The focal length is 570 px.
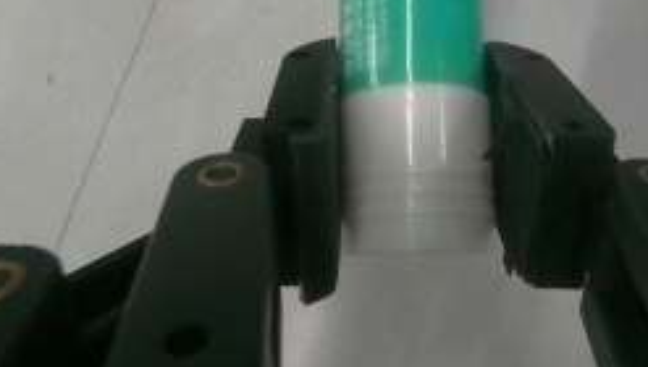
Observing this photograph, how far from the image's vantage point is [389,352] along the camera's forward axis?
0.14m

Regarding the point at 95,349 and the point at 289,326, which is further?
the point at 289,326

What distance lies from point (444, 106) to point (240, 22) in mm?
92

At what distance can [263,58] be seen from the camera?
0.15 meters

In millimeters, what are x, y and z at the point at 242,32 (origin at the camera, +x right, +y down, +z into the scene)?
(-21, -40, 152)

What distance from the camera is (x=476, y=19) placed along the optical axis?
0.08 meters

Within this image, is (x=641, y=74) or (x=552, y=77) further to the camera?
(x=641, y=74)

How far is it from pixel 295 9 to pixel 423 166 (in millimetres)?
92

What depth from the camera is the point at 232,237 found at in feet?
0.20

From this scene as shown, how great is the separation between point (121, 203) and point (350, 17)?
0.09 metres

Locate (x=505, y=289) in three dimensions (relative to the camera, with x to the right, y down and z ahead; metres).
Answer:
(0.046, 0.027, 0.143)

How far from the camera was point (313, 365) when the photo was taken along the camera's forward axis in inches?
5.66

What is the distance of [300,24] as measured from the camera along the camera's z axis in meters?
0.15

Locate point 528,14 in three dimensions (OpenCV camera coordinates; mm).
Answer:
(56, -46, 148)

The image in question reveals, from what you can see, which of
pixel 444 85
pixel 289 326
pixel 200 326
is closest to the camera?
pixel 200 326

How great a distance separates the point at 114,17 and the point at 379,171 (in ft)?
0.36

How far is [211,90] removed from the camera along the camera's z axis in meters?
0.15

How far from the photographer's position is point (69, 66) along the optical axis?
0.503 ft

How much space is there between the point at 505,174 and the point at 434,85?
0.61 inches

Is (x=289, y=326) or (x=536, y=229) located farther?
(x=289, y=326)

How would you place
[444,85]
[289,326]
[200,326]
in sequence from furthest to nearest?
[289,326], [444,85], [200,326]

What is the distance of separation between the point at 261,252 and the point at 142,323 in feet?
0.04

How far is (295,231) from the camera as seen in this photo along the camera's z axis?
0.240 feet
